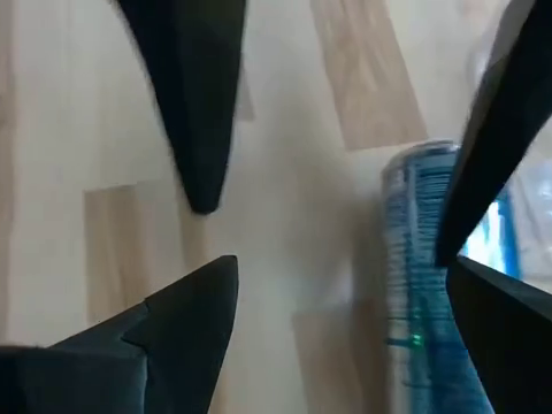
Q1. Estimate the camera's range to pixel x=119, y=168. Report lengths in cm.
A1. 19.0 cm.

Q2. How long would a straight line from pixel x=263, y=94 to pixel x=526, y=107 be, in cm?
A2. 14.2 cm.

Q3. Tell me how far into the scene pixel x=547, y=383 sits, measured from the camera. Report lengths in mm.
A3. 64 mm.

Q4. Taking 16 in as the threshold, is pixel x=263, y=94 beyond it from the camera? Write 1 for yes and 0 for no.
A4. 0

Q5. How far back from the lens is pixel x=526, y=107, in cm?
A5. 8.1 cm.

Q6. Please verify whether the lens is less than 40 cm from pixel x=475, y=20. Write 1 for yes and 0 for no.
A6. 1

